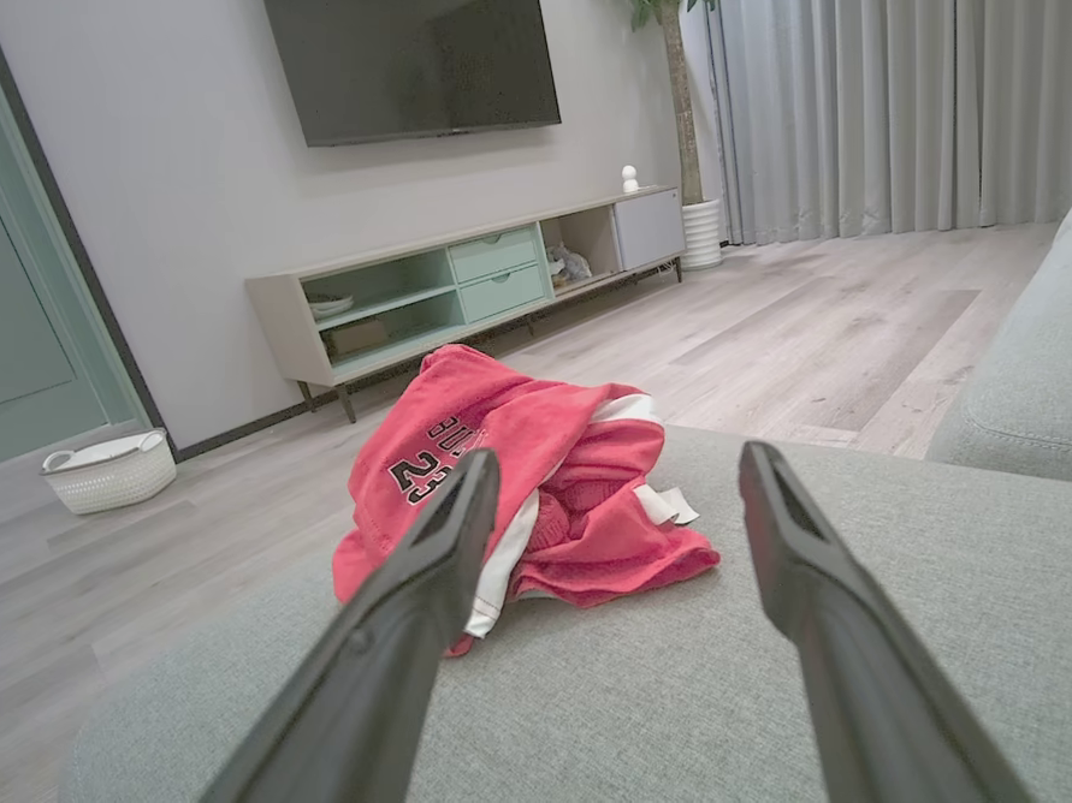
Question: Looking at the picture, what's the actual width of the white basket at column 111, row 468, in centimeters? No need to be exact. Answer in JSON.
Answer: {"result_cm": 19}

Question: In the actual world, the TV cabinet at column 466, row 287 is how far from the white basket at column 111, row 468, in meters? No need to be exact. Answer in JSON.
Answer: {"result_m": 1.21}

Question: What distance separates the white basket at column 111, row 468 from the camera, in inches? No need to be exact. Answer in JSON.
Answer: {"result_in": 64}

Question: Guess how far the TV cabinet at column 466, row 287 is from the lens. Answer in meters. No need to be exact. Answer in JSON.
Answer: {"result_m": 2.22}

